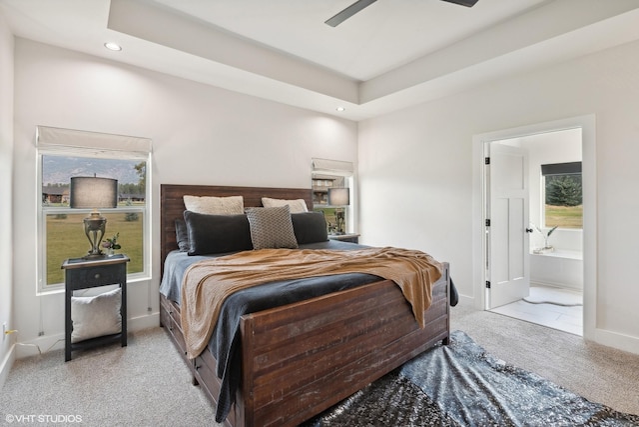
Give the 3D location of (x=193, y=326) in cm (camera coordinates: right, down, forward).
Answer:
(-77, 69, 184)

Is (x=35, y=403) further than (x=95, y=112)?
No

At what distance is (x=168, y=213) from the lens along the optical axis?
3.18 m

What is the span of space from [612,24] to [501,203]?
1.90m

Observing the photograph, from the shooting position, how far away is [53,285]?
108 inches

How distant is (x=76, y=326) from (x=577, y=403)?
3.61 metres

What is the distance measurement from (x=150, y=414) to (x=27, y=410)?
0.76 meters

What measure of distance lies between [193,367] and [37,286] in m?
1.72

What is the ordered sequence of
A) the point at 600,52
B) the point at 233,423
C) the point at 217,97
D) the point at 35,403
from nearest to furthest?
the point at 233,423
the point at 35,403
the point at 600,52
the point at 217,97

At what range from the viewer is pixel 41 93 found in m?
2.59

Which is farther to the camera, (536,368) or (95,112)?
(95,112)

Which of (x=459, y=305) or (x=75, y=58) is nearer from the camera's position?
(x=75, y=58)

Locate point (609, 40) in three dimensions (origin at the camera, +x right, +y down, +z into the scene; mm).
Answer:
(2428, -1446, 2521)

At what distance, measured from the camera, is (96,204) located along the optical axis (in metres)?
2.50

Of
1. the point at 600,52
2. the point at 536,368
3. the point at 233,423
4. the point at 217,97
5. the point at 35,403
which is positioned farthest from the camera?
the point at 217,97

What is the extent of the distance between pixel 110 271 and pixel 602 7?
441 centimetres

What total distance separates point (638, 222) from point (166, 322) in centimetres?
425

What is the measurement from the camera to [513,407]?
1798mm

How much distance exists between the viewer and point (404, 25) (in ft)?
9.32

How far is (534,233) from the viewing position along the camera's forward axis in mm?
5434

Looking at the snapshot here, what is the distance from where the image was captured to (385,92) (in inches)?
152

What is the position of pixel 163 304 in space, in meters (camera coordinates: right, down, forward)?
(-1.55, 0.90, 2.98)

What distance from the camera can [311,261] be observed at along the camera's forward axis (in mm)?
2240
